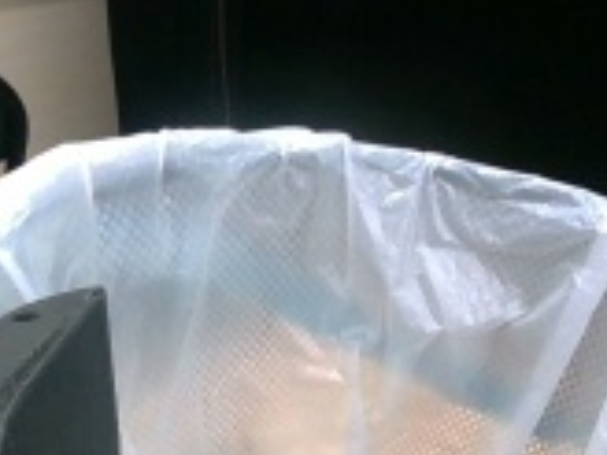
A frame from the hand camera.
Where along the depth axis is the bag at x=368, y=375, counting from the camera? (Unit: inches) 11.3 inches
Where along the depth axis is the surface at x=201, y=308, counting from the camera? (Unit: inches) 10.7 inches
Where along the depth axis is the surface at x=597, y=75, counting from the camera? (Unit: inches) 46.3 inches
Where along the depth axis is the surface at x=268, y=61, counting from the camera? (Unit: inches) 62.5 inches
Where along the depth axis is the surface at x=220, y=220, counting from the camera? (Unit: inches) 10.3 inches
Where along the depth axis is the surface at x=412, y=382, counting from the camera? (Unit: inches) 11.3 inches
